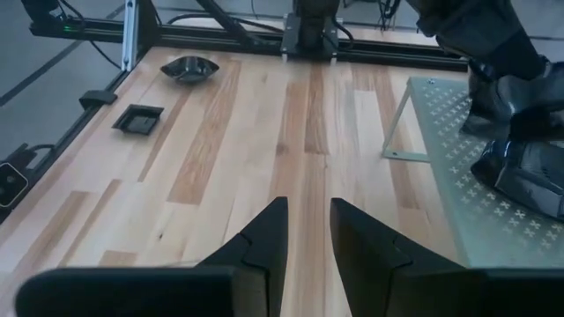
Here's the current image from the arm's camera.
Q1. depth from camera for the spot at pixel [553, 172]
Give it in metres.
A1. approx. 0.223 metres

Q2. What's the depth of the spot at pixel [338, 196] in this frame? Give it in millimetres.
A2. approx. 393 millimetres

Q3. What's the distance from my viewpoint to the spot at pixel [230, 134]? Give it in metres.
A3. approx. 0.466 metres

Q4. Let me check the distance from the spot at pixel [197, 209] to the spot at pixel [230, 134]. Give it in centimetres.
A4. approx. 14.6 centimetres

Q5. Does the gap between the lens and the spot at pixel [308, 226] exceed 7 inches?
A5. yes

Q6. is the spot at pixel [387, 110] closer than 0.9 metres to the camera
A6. yes

